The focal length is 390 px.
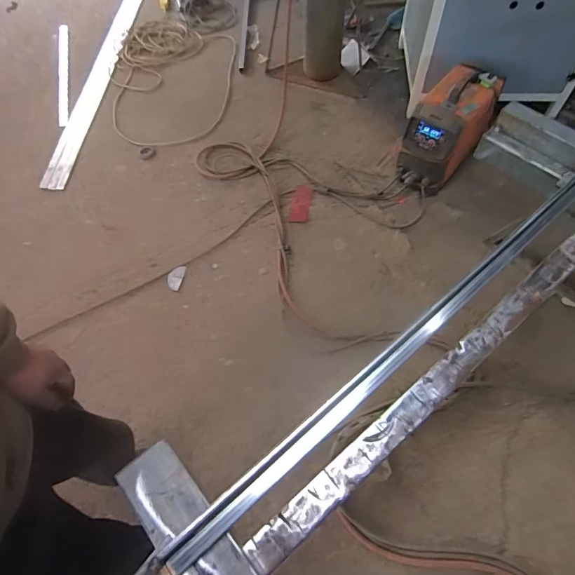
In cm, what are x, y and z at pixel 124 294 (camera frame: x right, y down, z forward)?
(-66.2, 2.7, 158.9)

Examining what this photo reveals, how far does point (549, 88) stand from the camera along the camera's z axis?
1.936m

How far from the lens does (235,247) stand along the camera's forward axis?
5.517 ft

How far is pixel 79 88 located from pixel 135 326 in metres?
1.700

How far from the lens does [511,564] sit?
109.1cm

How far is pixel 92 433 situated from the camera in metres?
0.857

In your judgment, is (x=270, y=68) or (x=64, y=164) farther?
(x=270, y=68)

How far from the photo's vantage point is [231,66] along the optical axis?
2.269 metres

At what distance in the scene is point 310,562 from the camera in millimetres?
1105

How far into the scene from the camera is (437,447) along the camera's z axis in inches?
49.86

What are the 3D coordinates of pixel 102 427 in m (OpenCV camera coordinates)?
(-0.409, 0.310, 0.867)

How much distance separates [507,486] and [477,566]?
0.804 ft

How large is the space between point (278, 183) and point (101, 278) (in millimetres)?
912

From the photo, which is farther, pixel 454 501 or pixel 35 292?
pixel 35 292

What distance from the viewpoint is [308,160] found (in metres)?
1.947

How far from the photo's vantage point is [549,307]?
5.010 ft

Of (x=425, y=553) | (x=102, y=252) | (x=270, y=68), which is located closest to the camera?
(x=425, y=553)

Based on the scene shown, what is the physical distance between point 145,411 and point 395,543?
875 millimetres

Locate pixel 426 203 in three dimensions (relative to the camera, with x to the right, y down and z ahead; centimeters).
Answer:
(63.1, -38.3, 177.4)

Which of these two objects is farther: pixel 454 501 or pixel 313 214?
pixel 313 214

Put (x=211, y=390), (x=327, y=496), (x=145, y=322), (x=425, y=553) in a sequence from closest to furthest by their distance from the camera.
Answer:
(x=327, y=496)
(x=425, y=553)
(x=211, y=390)
(x=145, y=322)

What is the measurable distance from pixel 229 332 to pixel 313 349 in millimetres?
326

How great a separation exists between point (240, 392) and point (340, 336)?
421mm
